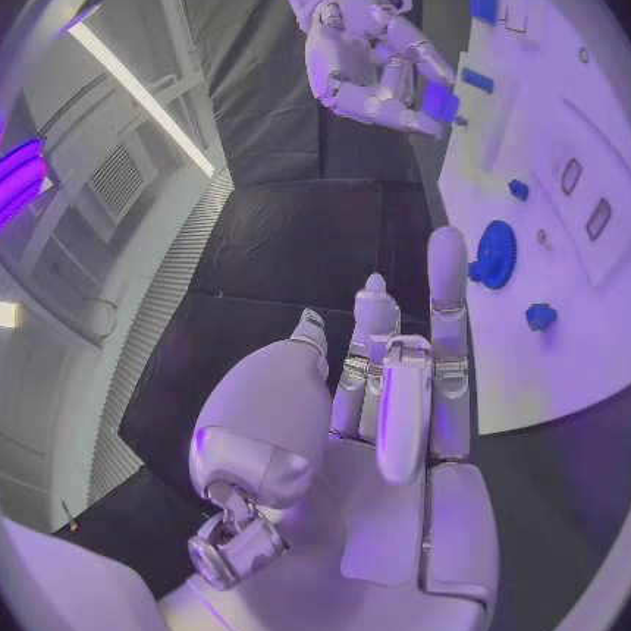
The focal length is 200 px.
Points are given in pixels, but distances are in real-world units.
**Question:** Can you estimate how far pixel 452,175 is from pixel 264,292?
**Answer:** They're about 0.816 meters apart.

**Question:** the depth at pixel 264,292?
**Answer:** Maybe 0.919 meters.

**Question:** Going by depth from the camera, is pixel 166,483 the nearer one relative to pixel 320,156? Reply YES or NO.
**Answer:** YES

